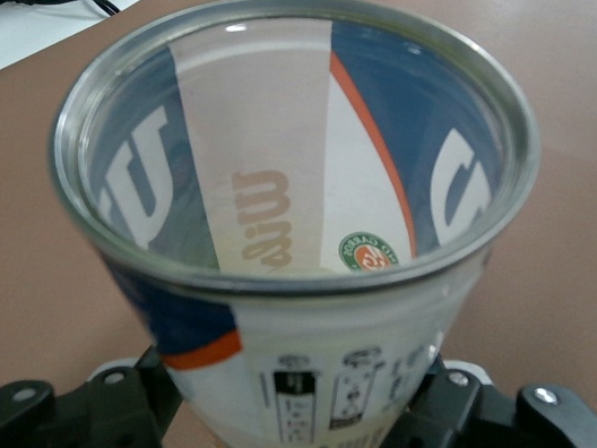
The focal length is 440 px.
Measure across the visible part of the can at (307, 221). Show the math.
Real size: about 9.8 cm
Opposite edges: (62, 103), (465, 298)
Apparent size = sqrt((465 - 62)^2 + (298 - 103)^2) = 448 px
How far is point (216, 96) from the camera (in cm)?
13.7
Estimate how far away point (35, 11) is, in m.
0.530
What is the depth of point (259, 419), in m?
0.098
